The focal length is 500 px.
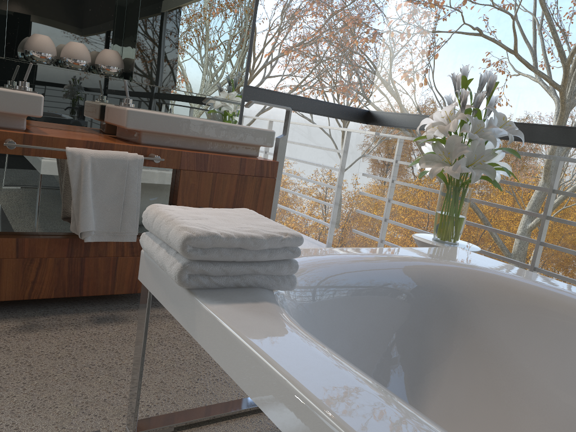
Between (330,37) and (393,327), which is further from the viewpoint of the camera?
(330,37)

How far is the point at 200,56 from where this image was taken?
261 centimetres

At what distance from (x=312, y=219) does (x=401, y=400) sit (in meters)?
7.73

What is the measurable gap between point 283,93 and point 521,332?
193cm

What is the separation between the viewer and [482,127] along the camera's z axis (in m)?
2.06

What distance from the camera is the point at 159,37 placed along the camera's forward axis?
247 centimetres

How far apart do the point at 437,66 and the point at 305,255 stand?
4444 mm

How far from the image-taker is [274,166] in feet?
8.12

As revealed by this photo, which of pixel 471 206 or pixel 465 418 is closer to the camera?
pixel 465 418

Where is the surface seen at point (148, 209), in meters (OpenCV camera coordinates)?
(-0.35, 0.00, 1.25)

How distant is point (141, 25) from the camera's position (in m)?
2.41

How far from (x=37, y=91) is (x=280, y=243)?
5.52 feet

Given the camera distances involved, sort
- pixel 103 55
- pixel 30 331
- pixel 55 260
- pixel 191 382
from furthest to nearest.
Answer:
pixel 103 55 > pixel 55 260 > pixel 30 331 > pixel 191 382

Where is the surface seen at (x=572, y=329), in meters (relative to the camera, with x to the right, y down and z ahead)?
(0.85, 0.35, 1.49)

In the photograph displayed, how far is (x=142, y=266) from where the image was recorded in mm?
1296

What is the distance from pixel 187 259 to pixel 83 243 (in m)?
1.17

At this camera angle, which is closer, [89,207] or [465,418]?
[465,418]

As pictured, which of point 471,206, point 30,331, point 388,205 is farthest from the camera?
point 471,206

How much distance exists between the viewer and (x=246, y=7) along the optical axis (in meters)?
2.71

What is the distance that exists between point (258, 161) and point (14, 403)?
1.43m

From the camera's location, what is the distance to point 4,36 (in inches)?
83.4

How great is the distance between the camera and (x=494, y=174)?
2.09 metres

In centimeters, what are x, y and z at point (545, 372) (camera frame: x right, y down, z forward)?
(77, 48, 149)
